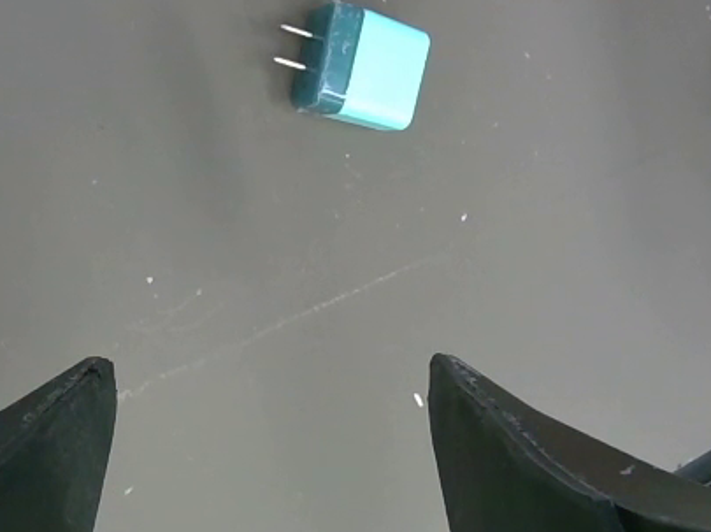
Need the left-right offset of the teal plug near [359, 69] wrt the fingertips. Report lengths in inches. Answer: right 1.3
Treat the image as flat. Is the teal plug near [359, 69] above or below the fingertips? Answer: above
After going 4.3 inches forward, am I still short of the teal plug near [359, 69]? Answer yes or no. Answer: yes
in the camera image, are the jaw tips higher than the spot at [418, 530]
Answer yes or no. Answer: yes
